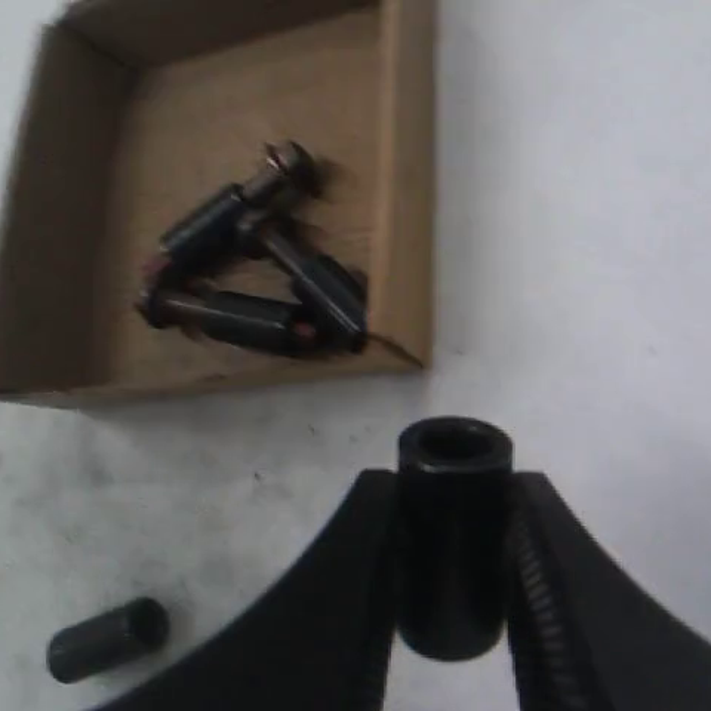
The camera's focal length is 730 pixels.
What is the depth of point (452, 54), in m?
0.266
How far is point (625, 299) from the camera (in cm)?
21.7
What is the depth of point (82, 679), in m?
0.236
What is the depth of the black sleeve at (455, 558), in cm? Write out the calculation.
Actual span ≈ 3.6 cm
Opposite edges: (455, 416), (455, 661)
Span in the image = 661 - 416 = 245 px
Depth = focal length × actual span / span in the image = 730 × 3.6 / 245 = 10.7 cm
